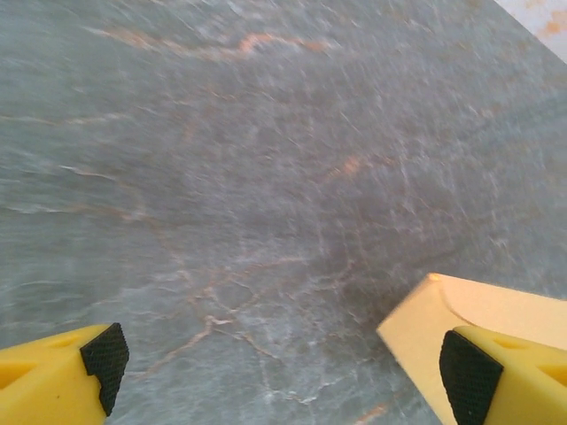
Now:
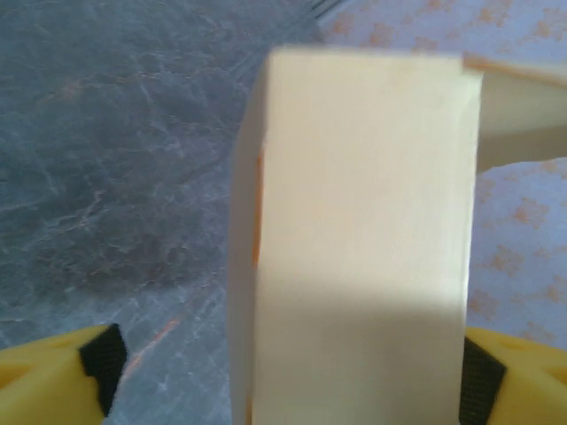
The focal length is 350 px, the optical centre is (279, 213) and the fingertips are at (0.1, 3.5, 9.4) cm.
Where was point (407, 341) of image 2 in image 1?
out of view
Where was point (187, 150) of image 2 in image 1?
[428, 235]
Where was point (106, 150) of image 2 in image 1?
[364, 224]
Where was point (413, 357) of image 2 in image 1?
out of view
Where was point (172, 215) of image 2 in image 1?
[402, 298]
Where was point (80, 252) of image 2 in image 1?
[326, 312]
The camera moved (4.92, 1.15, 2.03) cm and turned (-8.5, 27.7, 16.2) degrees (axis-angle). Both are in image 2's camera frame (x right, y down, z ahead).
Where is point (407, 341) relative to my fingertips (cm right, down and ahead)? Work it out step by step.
Match in image 1: out of view, so can't triangulate
Depth by eye: about 7.4 cm
Right of the camera = (x - centre x) * depth / focal length = (407 - 279) * 7.4 / 350 = 2.7 cm
Down from the camera = (y - centre y) * depth / focal length = (341 - 213) * 7.4 / 350 = 2.7 cm
Offset = (right, down, depth) - fingertips = (2.7, 2.7, 7.4) - (0.1, 3.5, 9.4) = (2.6, -0.8, -2.0) cm
If I closed now, would that point be between the fingertips? maybe
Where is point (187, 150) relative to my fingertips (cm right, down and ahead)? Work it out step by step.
Match in image 1: (428, 235)
Lens distortion: small
Corrected for the turn = (428, 235) rotated by (8.5, -27.7, -16.2) degrees = (246, 167)
Shift in x = 246 - 187 = 59 px
Pixels from centre = 246 - 279 = -33 px
Depth = (focal length * move right - pixels from centre * move ahead) / shift = (350 * 4.92 - (-33) * 2.03) / 59 = (1722 - (-66.99)) / 59 = 1788.99 / 59 = 30.3 cm
Right of the camera = (x - centre x) * depth / focal length = (187 - 279) * 30.3 / 350 = -8.0 cm
Down from the camera = (y - centre y) * depth / focal length = (150 - 213) * 30.3 / 350 = -5.5 cm
Offset = (right, down, depth) - fingertips = (-8.0, -5.5, 30.3) - (0.1, 3.5, 9.4) = (-8.1, -9.0, 20.9) cm
If I closed now, would that point be between the fingertips? no
